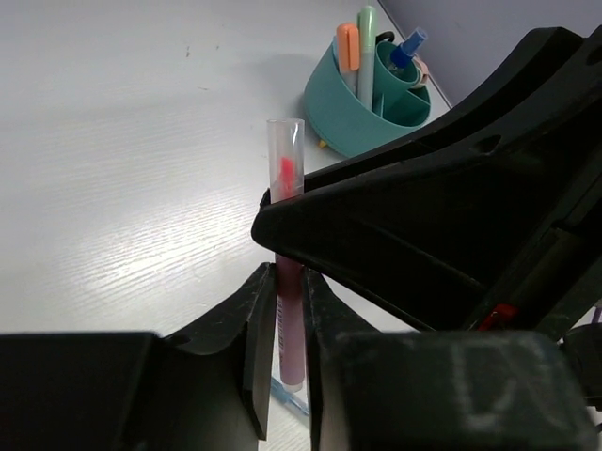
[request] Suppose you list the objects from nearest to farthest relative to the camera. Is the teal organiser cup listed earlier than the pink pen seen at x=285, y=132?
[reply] No
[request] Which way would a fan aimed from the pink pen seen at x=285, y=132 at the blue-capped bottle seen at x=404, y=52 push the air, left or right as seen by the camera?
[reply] Right
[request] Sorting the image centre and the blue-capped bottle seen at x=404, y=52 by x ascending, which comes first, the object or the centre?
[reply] The centre
